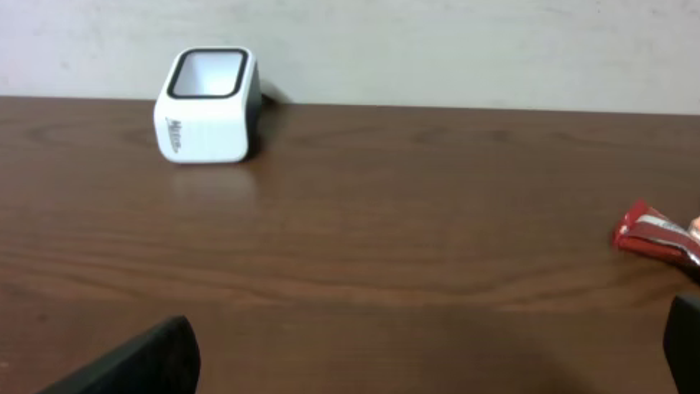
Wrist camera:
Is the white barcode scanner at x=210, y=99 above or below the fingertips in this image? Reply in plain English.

In the image, the white barcode scanner at x=210, y=99 is above the fingertips.

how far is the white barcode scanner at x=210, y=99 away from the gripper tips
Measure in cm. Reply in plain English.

That's about 42.7 centimetres.

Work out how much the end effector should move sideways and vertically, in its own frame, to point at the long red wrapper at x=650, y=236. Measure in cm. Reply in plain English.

Go 17.8 centimetres right and 11.9 centimetres down.

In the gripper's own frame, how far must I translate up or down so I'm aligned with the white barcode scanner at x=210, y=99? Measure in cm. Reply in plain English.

It's 4.8 centimetres down in the gripper's frame.

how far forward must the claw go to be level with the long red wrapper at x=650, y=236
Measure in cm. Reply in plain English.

The long red wrapper at x=650, y=236 is 23.8 centimetres ahead.

